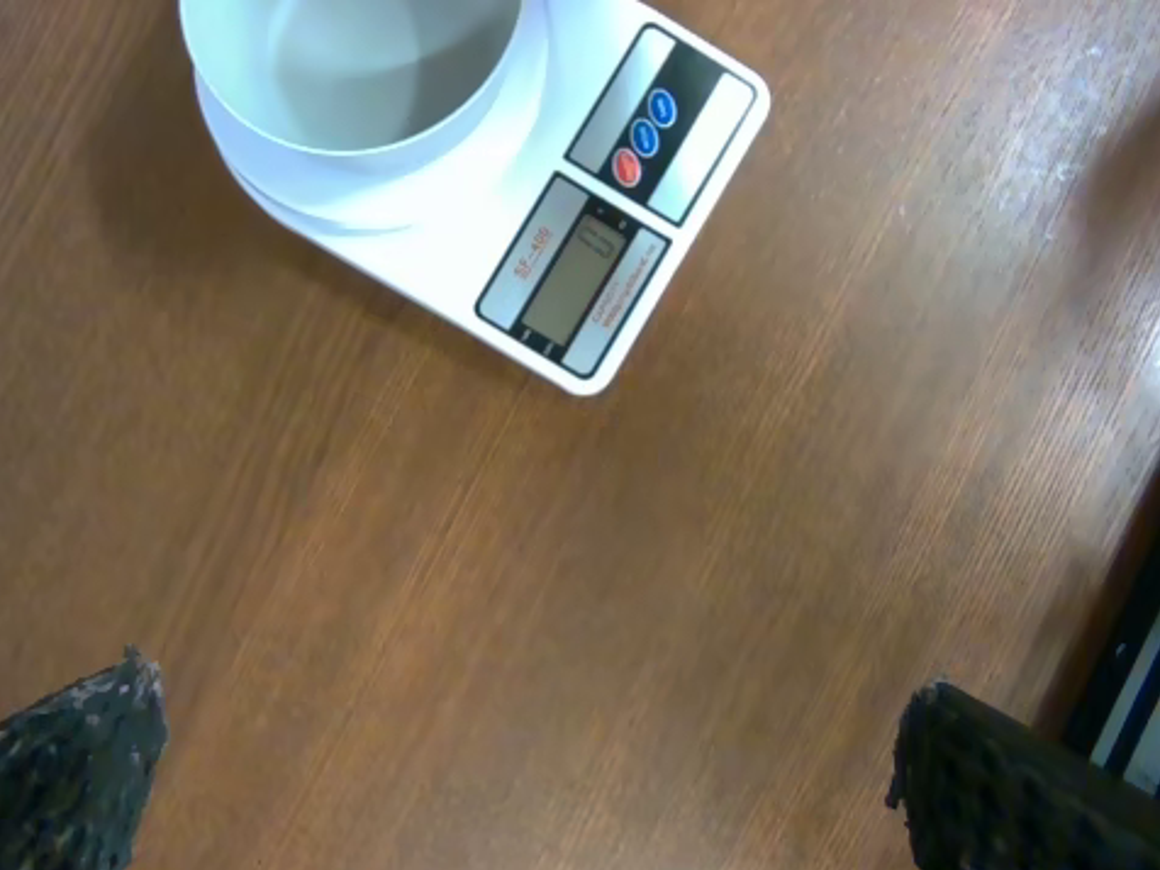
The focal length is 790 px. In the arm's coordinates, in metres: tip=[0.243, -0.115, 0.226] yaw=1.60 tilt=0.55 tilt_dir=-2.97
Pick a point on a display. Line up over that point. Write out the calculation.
Display: pixel (593, 247)
Where the gripper would land: (588, 573)
Offset right in the image ≈ 0.002 m
Offset up in the image ≈ 0.133 m
Image right, in the arm's axes = (cos(yaw), sin(yaw)) = (cos(1.60), sin(1.60)) = (-0.029, 1.000)
Image up, in the arm's axes = (-sin(yaw), cos(yaw)) = (-1.000, -0.029)
Move = offset right · image right + offset up · image up = 0.002 · (-0.029, 1.000) + 0.133 · (-1.000, -0.029) = (-0.133, -0.002) m
New position = tip + move = (0.243, -0.115) + (-0.133, -0.002) = (0.110, -0.117) m
Length of the move = √((-0.133)² + (-0.002)²) = 0.133 m
Already lined up (within 0.02 m)? 0.133 ≥ 0.02, so no
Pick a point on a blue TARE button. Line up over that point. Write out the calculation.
Blue TARE button: pixel (664, 106)
Where the gripper would land: (588, 573)
Offset right in the image ≈ 0.031 m
Offset up in the image ≈ 0.192 m
Image right, in the arm's axes = (cos(yaw), sin(yaw)) = (cos(1.60), sin(1.60)) = (-0.029, 1.000)
Image up, in the arm's axes = (-sin(yaw), cos(yaw)) = (-1.000, -0.029)
Move = offset right · image right + offset up · image up = 0.031 · (-0.029, 1.000) + 0.192 · (-1.000, -0.029) = (-0.193, 0.025) m
New position = tip + move = (0.243, -0.115) + (-0.193, 0.025) = (0.050, -0.090) m
Length of the move = √((-0.193)² + 0.025²) = 0.195 m
Already lined up (within 0.02 m)? 0.195 ≥ 0.02, so no
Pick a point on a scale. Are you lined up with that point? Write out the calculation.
Scale: pixel (527, 235)
Where the gripper would land: (588, 573)
Offset right in the image ≈ -0.025 m
Offset up in the image ≈ 0.138 m
Image right, in the arm's axes = (cos(yaw), sin(yaw)) = (cos(1.60), sin(1.60)) = (-0.029, 1.000)
Image up, in the arm's axes = (-sin(yaw), cos(yaw)) = (-1.000, -0.029)
Move = offset right · image right + offset up · image up = -0.025 · (-0.029, 1.000) + 0.138 · (-1.000, -0.029) = (-0.137, -0.029) m
New position = tip + move = (0.243, -0.115) + (-0.137, -0.029) = (0.106, -0.144) m
Length of the move = √((-0.137)² + (-0.029)²) = 0.140 m
Lined up (within 0.02 m)? 0.140 ≥ 0.02, so no
